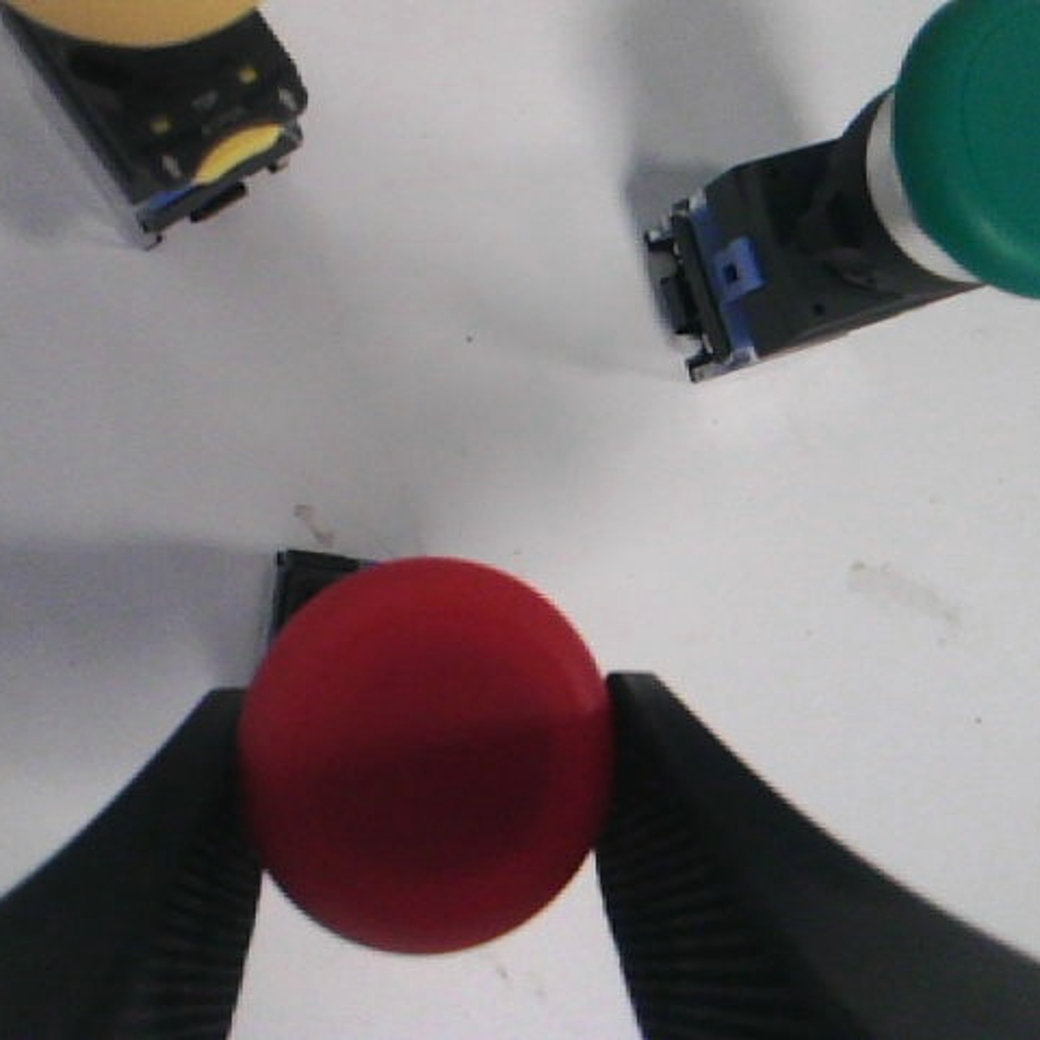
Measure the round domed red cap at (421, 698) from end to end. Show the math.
True size ≈ 3.7 cm
Opposite edges: (409, 562), (445, 950)
Apparent size = √((445 − 409)² + (950 − 562)²) = 390 px
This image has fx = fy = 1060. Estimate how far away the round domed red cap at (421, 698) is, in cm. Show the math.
Distance from the camera = focal length × true size / apparent size = 1060 × 3.7 / 390 = 10.1 cm
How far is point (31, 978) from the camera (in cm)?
6.6
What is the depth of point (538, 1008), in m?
0.19
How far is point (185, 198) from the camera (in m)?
0.17
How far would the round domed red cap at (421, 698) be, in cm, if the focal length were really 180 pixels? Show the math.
Distance from the camera = focal length × true size / apparent size = 180 × 3.7 / 390 = 1.7 cm
